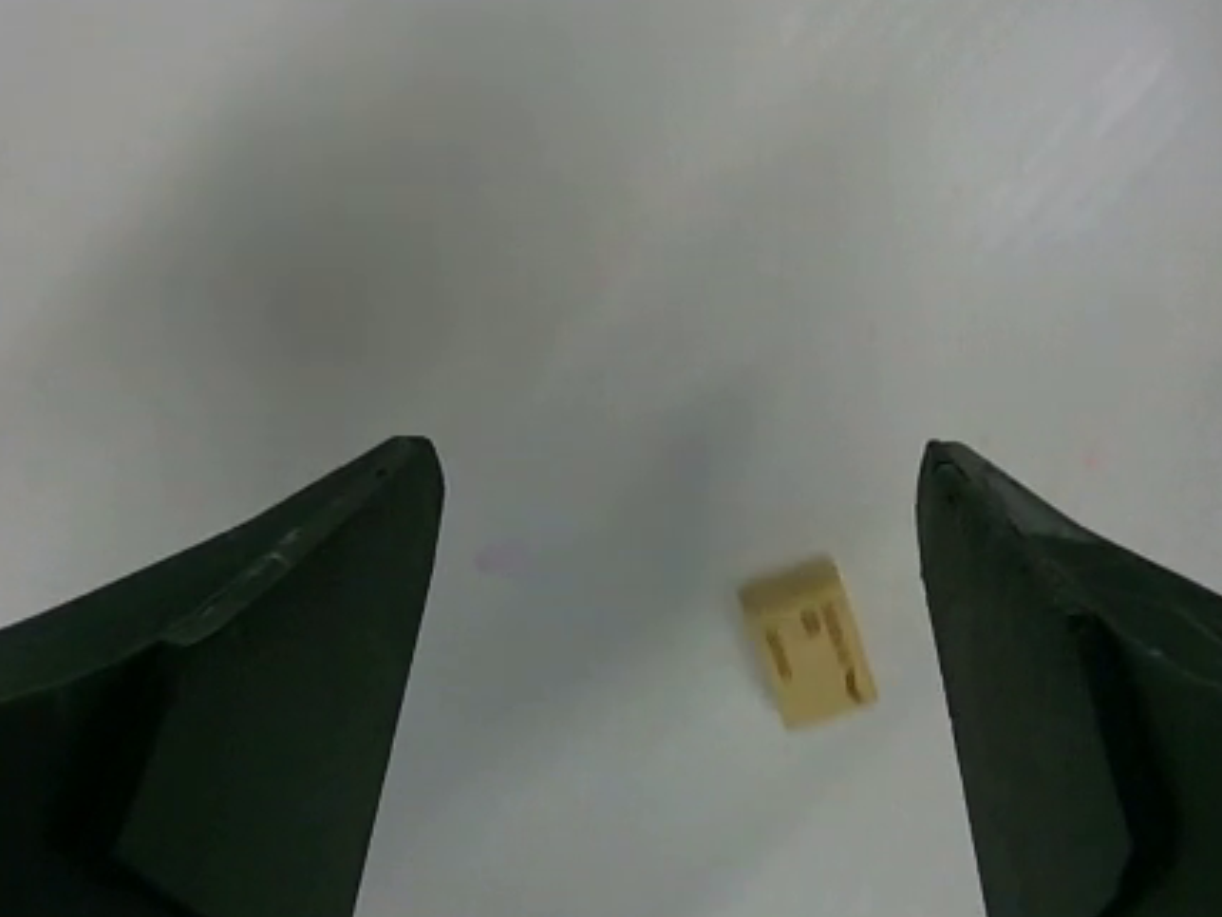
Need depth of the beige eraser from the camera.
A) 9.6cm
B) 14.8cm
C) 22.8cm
C
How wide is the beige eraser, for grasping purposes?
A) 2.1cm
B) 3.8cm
A
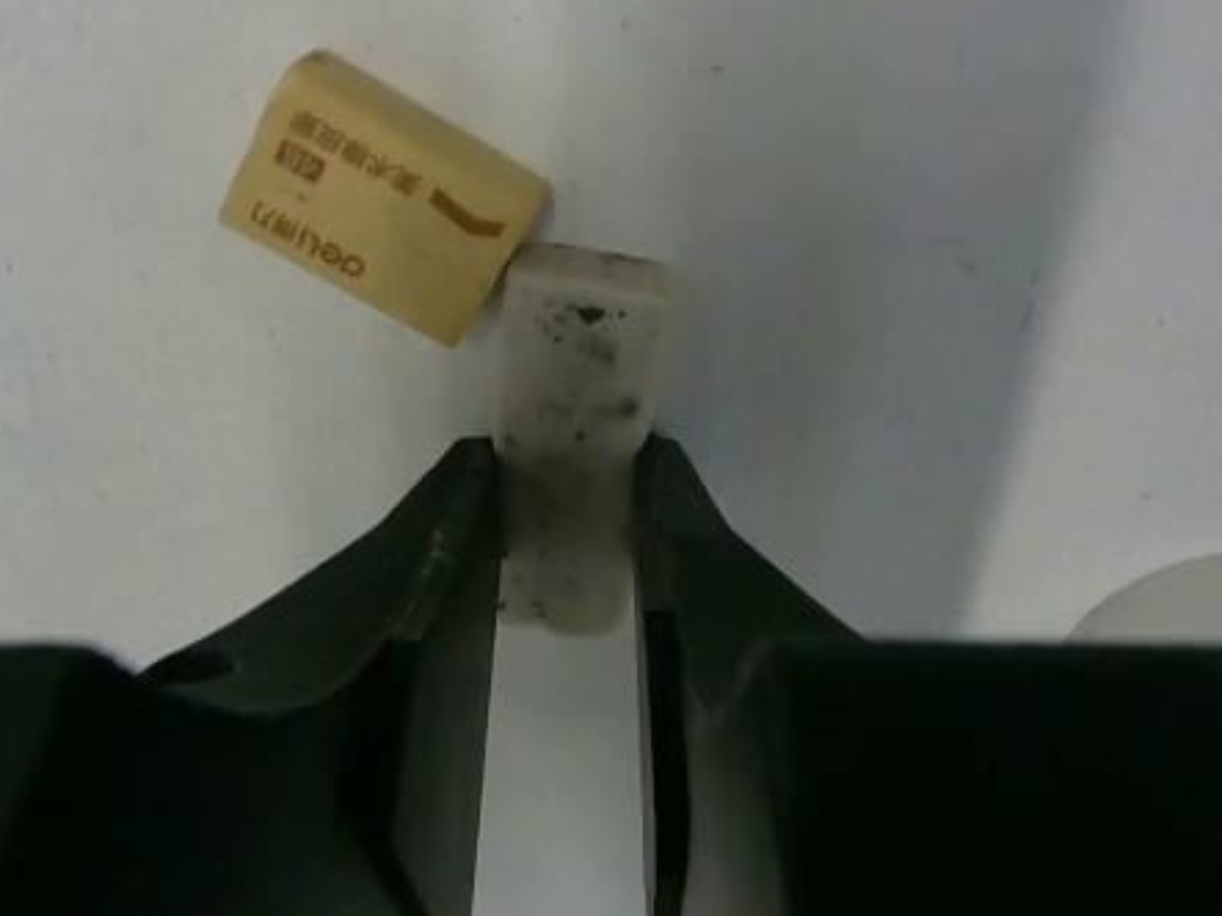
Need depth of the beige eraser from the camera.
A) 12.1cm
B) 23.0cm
A
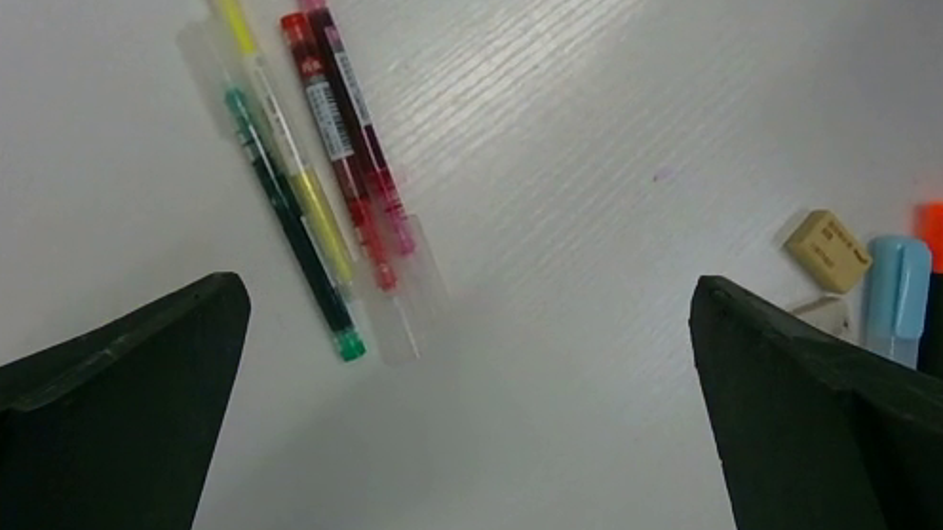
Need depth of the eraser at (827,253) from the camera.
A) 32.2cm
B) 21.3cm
A
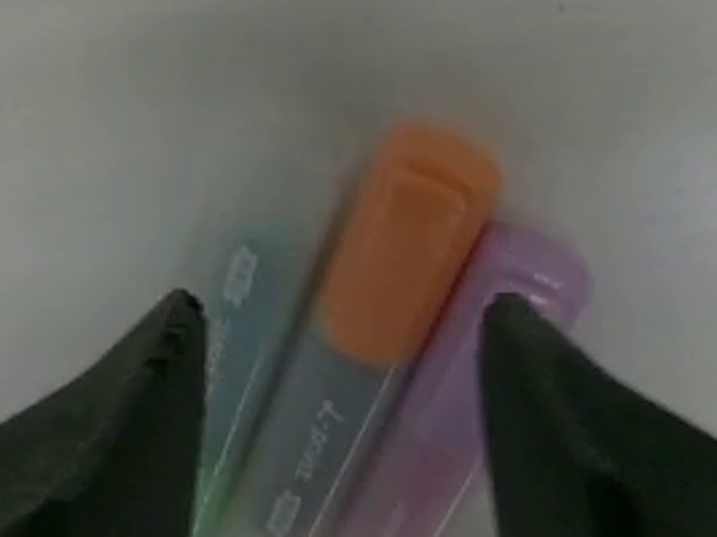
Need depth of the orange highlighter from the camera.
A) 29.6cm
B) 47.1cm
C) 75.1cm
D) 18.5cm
D
